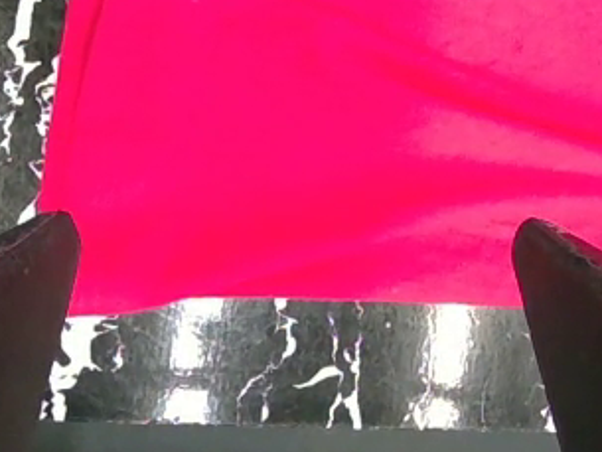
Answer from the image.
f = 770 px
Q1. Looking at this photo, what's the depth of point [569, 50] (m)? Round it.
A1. 0.37 m.

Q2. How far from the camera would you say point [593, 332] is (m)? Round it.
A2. 0.11 m.

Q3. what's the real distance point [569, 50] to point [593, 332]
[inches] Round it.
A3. 12 in.

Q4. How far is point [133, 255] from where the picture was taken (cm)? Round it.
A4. 32 cm.

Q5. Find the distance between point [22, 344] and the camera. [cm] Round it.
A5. 13 cm.

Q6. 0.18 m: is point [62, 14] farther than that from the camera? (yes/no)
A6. Yes.

